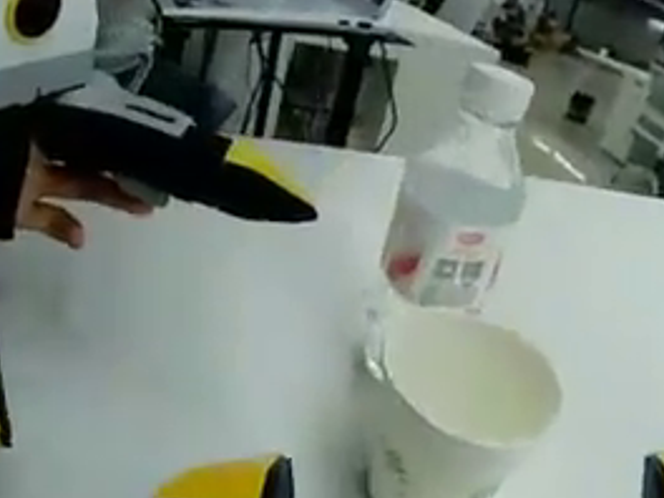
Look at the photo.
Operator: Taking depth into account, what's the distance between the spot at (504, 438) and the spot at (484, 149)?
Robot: 12 cm
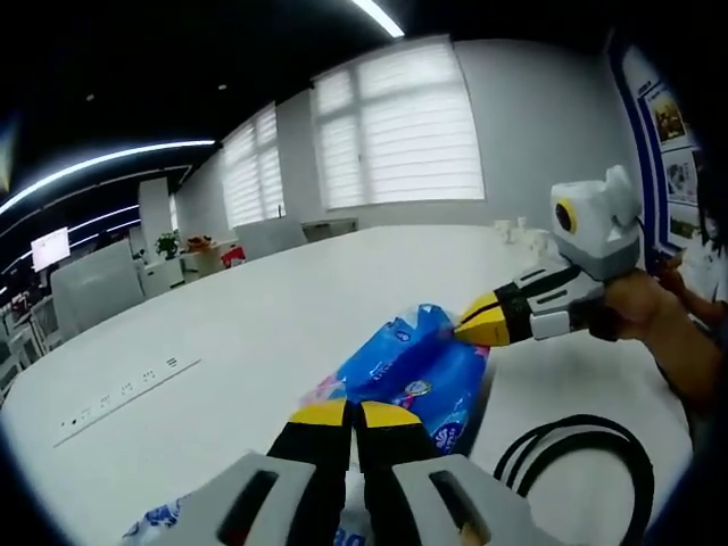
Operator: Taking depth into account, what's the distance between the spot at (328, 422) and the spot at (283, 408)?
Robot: 12 cm
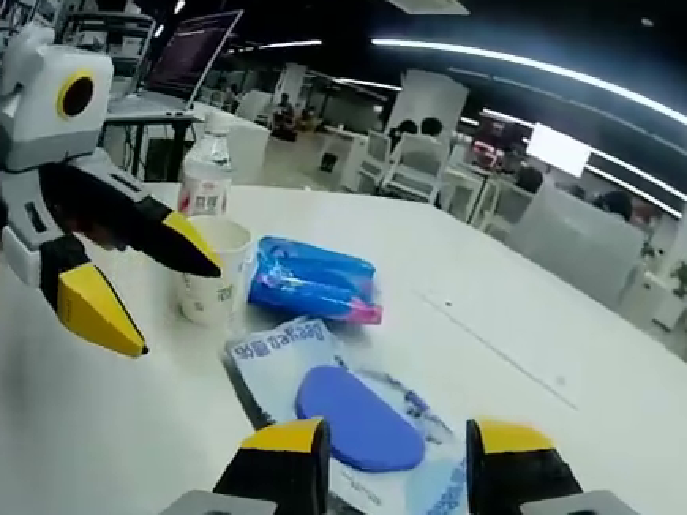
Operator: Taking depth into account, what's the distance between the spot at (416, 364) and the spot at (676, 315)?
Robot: 514 cm
